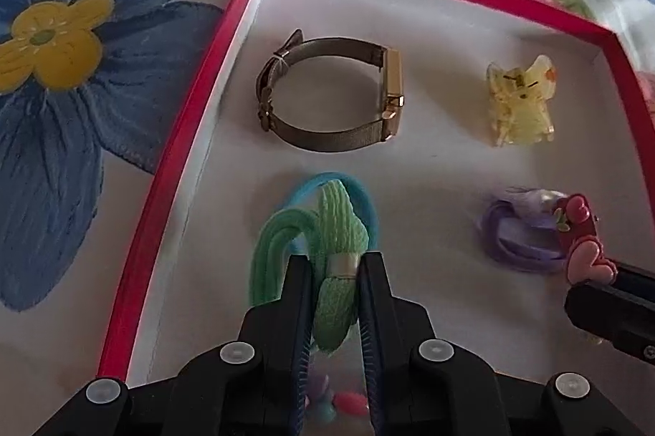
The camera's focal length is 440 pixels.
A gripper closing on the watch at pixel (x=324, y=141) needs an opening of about 60 mm.
